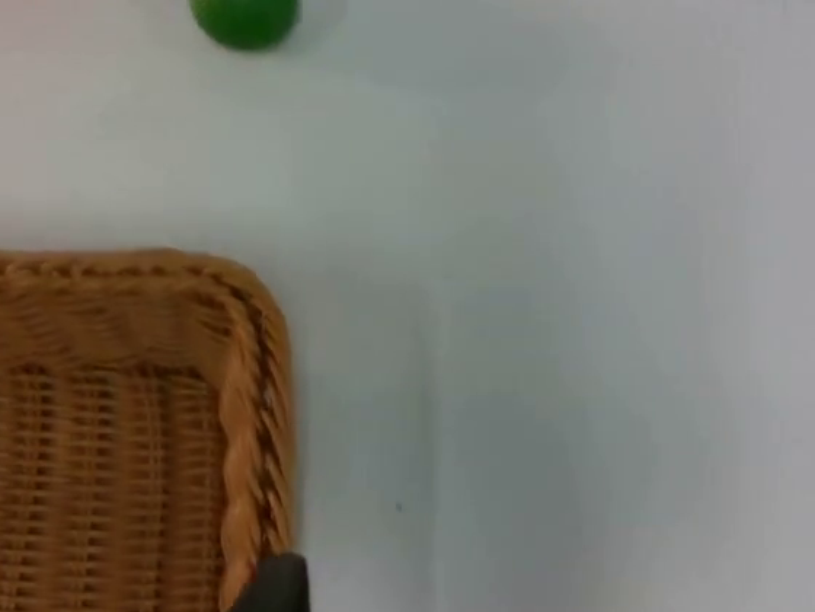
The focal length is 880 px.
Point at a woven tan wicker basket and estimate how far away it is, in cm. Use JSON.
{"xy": [89, 408], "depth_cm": 35.0}
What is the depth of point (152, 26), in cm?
39.7
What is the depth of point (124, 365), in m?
0.348
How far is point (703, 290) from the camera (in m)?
0.360
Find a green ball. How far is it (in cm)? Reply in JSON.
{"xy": [251, 25], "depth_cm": 36.8}
